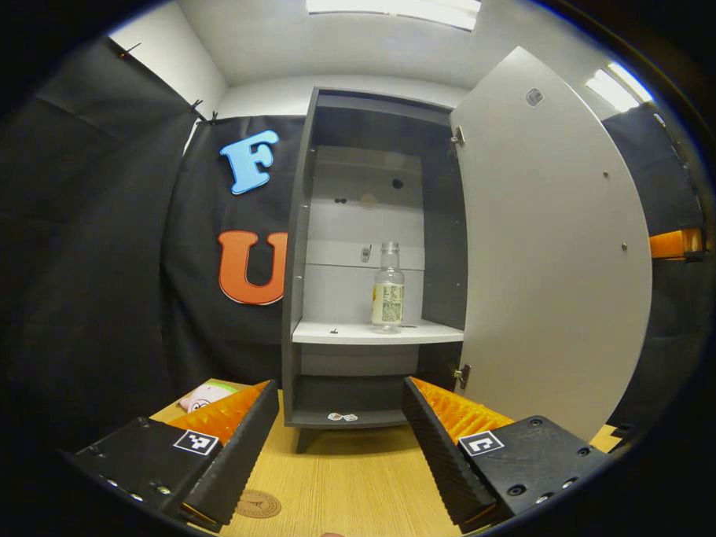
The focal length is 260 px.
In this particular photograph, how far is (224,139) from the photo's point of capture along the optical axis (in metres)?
0.812

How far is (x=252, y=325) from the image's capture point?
0.770 metres

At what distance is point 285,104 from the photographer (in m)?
1.101

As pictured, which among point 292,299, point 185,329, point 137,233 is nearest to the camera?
point 292,299

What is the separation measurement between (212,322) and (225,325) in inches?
2.18

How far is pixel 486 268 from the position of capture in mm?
391

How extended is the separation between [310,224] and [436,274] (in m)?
0.359

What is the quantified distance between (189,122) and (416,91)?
1.364 metres

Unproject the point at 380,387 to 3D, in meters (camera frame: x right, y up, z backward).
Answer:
(0.059, -0.333, -0.558)

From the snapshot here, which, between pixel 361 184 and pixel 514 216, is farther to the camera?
pixel 361 184

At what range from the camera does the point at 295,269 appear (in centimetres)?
41.9

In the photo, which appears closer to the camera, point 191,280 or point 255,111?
point 191,280

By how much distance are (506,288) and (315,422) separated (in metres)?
0.420

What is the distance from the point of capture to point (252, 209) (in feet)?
2.693

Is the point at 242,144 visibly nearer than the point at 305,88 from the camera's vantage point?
Yes

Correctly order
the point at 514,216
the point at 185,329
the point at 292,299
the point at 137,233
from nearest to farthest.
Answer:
the point at 514,216 → the point at 292,299 → the point at 137,233 → the point at 185,329

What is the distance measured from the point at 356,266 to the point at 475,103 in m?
0.539

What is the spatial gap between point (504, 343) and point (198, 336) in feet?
3.053

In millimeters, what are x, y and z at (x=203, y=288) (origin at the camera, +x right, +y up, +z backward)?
(-543, -81, -762)

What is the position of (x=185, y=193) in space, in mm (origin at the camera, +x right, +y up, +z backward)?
(-647, 328, -751)

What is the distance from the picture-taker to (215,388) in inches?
19.07

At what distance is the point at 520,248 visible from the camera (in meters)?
0.306

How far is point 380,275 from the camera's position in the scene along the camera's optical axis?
0.462 meters
